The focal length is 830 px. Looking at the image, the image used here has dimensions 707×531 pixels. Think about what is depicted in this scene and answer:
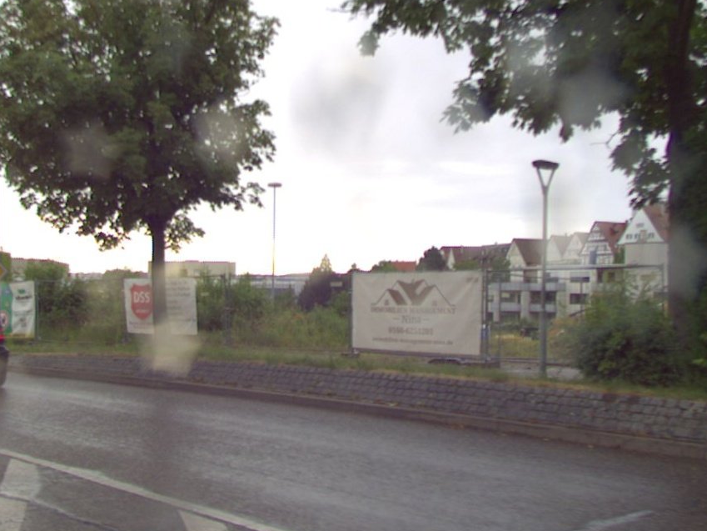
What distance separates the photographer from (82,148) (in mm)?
13643

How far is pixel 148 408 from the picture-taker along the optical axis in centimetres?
1036

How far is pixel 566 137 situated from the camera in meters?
11.7

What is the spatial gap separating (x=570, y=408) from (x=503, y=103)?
3.95m

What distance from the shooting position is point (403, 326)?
18.7 m

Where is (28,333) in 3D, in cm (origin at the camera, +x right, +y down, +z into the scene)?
(-504, 101, 1237)

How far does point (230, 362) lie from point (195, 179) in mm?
4232

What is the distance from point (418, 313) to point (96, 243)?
7176 mm

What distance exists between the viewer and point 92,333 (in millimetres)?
24307

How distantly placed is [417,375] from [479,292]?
7866 millimetres

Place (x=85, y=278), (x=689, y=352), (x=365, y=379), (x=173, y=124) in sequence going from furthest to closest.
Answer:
1. (x=85, y=278)
2. (x=173, y=124)
3. (x=365, y=379)
4. (x=689, y=352)

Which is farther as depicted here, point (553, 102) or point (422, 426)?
point (553, 102)

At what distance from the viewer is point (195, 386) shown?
39.6ft

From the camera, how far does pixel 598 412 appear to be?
8388mm

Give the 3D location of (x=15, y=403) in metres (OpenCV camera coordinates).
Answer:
(-4.70, 1.87, 11.03)

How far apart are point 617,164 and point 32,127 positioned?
9.14m

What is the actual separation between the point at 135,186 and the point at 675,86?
8.63 m

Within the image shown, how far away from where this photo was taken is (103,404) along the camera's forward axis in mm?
10545

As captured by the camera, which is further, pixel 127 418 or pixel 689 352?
pixel 127 418

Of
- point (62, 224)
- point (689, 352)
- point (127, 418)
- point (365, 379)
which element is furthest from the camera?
point (62, 224)

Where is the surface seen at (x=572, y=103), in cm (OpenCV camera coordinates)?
(275, -200, 1111)

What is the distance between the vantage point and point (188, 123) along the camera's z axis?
52.0 feet

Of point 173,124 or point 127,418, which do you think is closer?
point 127,418
